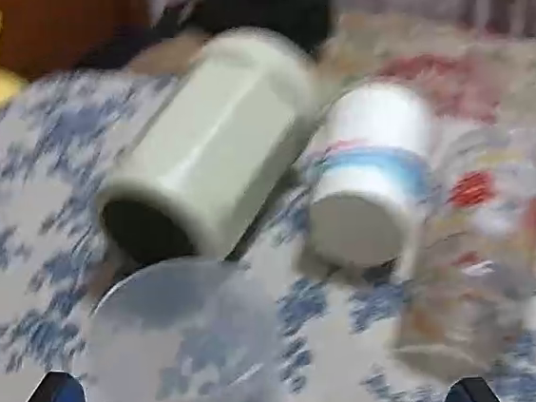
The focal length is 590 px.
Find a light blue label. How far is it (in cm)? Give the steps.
Pixel: (410, 169)
Opposite edges: (326, 153), (426, 180)
Span in pixels = √((426 − 326)² + (180 − 153)²) = 104 px
Actual span ≈ 5.3 cm
Depth = focal length × actual span ÷ span in pixels = 590 × 5.3 ÷ 104 = 30.1 cm
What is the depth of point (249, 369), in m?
0.164
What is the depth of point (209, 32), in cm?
124.3
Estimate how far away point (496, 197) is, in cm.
24.7
